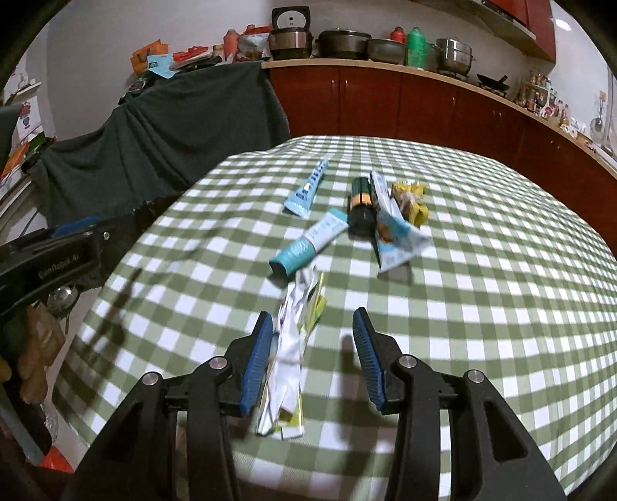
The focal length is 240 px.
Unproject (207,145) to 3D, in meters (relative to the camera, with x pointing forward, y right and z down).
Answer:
(1.136, -0.589, -0.641)

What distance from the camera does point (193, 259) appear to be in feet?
0.563

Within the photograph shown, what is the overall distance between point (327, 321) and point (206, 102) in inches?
52.88

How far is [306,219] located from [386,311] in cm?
10.8

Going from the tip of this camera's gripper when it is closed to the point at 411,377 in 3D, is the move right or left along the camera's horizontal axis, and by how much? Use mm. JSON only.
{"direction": "right", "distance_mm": 32}

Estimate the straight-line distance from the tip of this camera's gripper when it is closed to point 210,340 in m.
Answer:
0.065

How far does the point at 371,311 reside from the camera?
0.472 feet

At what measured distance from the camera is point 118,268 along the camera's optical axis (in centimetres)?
17.0

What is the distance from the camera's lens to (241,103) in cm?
101.0

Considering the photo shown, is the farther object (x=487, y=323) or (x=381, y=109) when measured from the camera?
(x=381, y=109)

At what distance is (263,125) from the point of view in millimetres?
1107

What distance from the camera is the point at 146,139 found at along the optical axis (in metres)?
1.018

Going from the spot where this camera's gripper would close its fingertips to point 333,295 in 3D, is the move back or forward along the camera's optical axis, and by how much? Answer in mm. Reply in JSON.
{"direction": "forward", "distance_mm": 25}

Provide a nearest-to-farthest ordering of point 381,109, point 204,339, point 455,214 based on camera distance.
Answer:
point 204,339, point 455,214, point 381,109

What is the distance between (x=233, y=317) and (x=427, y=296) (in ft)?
0.431

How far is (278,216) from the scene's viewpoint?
0.691ft

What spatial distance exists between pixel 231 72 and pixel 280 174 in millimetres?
1129

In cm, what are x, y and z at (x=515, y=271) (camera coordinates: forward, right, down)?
(16.0, 19.1, 1.2)

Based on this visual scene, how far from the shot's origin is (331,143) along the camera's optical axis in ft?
1.354

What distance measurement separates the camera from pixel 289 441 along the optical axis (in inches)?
3.58

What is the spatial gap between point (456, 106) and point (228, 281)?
1552 millimetres

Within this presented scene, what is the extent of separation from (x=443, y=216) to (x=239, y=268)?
0.201 meters

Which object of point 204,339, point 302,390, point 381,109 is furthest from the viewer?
point 381,109

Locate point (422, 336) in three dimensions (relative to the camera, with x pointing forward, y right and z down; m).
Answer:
(0.130, 0.068, 0.048)

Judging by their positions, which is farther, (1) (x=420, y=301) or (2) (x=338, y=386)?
(1) (x=420, y=301)

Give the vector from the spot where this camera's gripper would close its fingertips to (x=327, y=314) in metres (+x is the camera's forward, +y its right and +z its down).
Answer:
(0.014, 0.008, -0.002)

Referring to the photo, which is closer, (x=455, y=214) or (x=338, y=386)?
(x=338, y=386)
